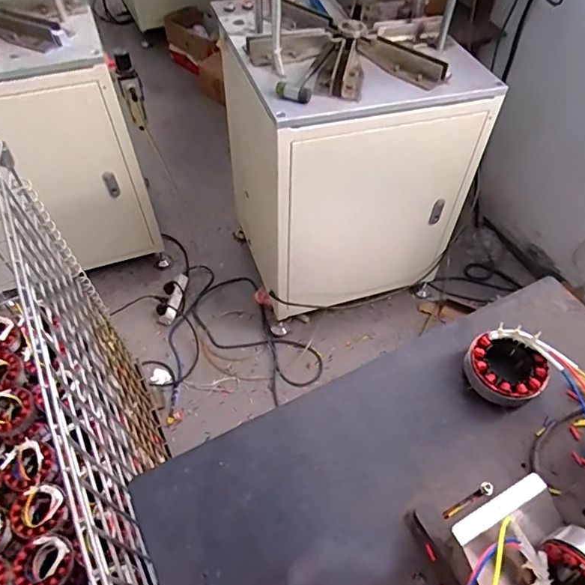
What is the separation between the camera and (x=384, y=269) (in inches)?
55.64

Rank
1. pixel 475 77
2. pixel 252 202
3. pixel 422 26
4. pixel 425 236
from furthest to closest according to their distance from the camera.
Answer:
pixel 252 202 → pixel 425 236 → pixel 422 26 → pixel 475 77

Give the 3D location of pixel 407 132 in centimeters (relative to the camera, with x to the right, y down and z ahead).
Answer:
(26.1, -36.1, 107.6)

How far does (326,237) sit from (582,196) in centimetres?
98.5

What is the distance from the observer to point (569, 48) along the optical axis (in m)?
1.42

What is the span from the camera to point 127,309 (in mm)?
1548

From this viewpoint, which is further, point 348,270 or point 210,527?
point 348,270

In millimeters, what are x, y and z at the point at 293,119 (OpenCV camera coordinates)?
(2, -339, 946)

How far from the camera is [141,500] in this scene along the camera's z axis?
1.535 feet

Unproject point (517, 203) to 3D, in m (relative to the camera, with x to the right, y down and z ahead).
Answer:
(0.841, -0.333, 1.759)

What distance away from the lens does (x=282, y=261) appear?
50.26 inches

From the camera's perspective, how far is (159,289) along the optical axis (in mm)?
1586

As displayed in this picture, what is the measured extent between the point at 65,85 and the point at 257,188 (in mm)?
543

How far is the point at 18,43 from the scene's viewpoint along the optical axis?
3.731 ft

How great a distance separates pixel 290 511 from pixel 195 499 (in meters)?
0.10

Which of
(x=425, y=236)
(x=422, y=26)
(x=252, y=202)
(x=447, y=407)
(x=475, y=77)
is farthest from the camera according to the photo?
(x=252, y=202)

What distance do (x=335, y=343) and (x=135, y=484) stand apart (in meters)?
1.09

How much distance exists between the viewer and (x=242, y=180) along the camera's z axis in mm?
1468

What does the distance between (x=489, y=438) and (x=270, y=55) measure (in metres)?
0.94

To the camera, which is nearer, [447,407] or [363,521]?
[363,521]

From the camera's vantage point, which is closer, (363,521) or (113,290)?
(363,521)

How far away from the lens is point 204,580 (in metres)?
0.43

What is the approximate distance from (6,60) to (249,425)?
3.505 ft
